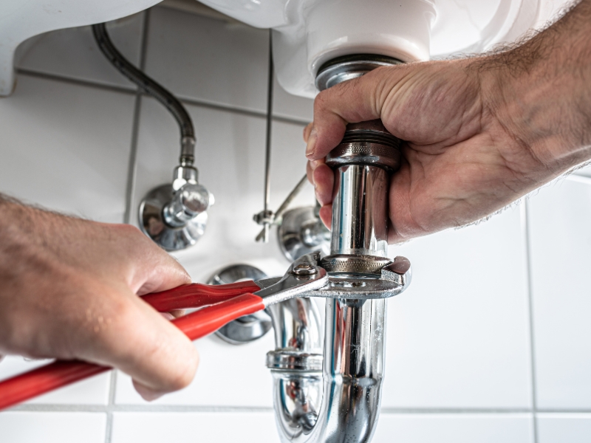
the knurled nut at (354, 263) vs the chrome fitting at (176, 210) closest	The knurled nut
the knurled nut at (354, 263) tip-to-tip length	0.05 m
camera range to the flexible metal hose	0.65 m
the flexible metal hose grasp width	0.01 m
